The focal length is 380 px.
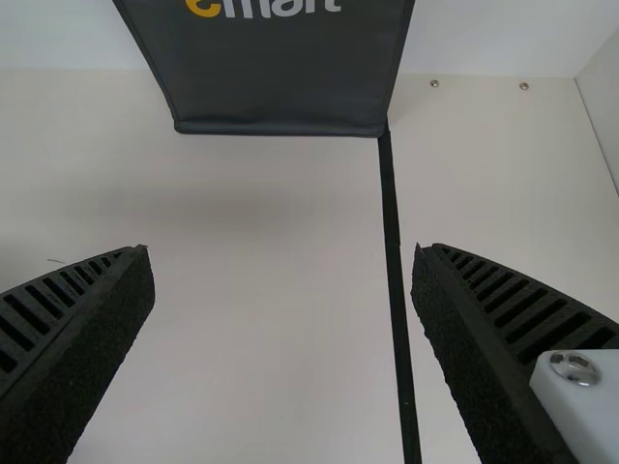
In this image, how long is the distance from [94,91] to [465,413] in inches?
25.85

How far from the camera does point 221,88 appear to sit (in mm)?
466

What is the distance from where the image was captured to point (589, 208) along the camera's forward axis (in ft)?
1.619

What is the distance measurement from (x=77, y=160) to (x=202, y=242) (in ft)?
0.726

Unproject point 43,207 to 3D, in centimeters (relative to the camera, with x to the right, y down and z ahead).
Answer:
(-34.5, -3.1, 48.5)

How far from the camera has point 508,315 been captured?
0.265 ft

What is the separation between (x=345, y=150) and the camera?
20.78 inches

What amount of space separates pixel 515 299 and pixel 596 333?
0.051ft

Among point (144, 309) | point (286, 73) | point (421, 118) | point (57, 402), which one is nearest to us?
point (57, 402)

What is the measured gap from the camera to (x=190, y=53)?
1.366 ft

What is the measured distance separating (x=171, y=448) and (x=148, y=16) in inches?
16.95

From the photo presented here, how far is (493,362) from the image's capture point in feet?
0.229

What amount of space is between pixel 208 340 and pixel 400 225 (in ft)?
0.878

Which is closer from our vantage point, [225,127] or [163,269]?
[163,269]

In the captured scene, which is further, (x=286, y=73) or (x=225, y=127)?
(x=225, y=127)

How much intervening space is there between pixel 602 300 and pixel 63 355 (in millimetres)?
541

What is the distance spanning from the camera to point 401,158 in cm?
52.3

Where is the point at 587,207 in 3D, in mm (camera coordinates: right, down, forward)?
(364, -32, 493)

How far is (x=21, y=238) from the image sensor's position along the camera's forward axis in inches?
18.39

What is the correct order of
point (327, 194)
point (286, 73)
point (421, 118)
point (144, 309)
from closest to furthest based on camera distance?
1. point (144, 309)
2. point (286, 73)
3. point (327, 194)
4. point (421, 118)

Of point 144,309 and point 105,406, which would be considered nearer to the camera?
point 144,309

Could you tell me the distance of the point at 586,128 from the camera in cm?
54.8

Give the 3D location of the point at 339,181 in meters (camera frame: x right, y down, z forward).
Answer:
(0.039, -0.067, 0.506)
